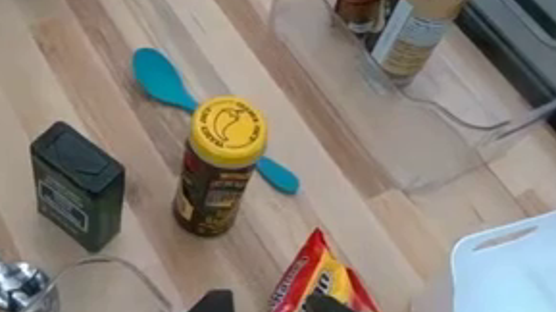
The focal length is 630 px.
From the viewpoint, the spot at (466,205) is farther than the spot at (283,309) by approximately 7 inches.
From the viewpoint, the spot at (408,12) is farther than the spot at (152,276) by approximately 4 inches.
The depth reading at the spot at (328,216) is 20 inches.
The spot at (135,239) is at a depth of 18 inches.
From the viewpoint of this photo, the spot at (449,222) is 21 inches away.
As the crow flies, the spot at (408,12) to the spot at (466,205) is 7 inches.
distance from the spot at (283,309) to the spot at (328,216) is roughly 5 inches
